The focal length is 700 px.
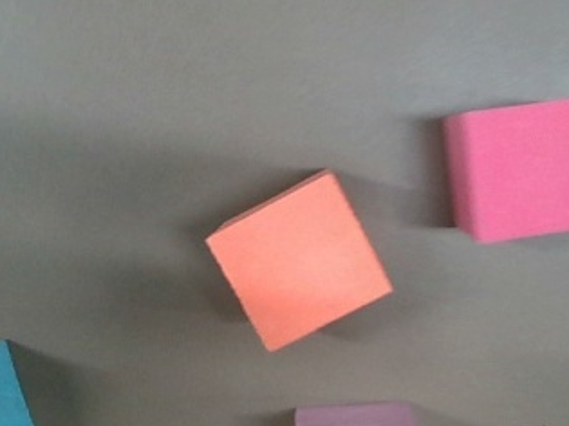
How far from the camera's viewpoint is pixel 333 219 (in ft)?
0.98

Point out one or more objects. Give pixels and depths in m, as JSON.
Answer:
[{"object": "orange cube", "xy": [300, 259], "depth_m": 0.303}, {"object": "red cube", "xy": [528, 166], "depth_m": 0.295}]

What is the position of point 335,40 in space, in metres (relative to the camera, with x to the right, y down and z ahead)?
(0.026, -0.088, 0.352)

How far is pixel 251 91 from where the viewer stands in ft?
1.18

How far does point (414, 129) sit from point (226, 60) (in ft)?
0.34

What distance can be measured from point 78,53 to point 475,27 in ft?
0.66

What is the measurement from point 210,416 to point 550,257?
7.78 inches

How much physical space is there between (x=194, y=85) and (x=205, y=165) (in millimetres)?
41

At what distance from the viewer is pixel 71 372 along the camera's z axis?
0.38 metres

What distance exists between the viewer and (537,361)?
362 millimetres

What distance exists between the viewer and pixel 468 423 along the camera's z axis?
369mm

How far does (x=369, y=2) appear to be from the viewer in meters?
0.35

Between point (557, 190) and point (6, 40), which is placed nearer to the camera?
point (557, 190)

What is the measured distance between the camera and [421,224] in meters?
0.36

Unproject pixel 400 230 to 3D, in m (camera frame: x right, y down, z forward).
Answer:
(0.061, 0.009, 0.361)

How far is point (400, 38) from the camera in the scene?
1.147 ft

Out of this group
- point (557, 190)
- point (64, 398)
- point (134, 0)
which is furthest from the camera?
point (64, 398)

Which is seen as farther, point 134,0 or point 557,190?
point 134,0
